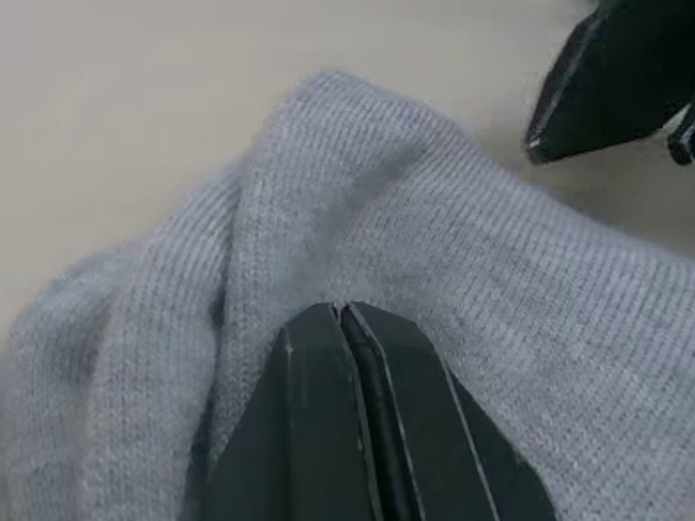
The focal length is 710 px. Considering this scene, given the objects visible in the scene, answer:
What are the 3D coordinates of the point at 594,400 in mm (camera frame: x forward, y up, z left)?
(93, -18, -31)

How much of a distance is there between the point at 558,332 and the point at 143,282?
0.057m

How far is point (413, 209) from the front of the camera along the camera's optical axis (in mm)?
116

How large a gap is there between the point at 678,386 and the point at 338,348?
48 mm

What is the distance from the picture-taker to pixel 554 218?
117 mm

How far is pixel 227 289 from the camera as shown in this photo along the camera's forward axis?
0.096m

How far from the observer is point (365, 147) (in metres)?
0.114

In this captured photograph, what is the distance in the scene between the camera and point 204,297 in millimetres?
94

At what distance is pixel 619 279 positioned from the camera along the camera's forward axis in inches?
4.15

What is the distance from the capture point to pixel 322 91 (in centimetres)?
11.7

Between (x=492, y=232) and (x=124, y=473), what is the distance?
0.221ft

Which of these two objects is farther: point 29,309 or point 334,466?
point 29,309

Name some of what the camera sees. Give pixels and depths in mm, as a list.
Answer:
- socks (495, 307): 105 mm

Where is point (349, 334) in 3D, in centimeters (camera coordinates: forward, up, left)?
(7.9, -0.8, 0.0)

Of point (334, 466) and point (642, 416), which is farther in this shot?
point (642, 416)

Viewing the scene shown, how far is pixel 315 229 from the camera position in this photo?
106mm

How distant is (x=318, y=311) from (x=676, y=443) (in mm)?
48
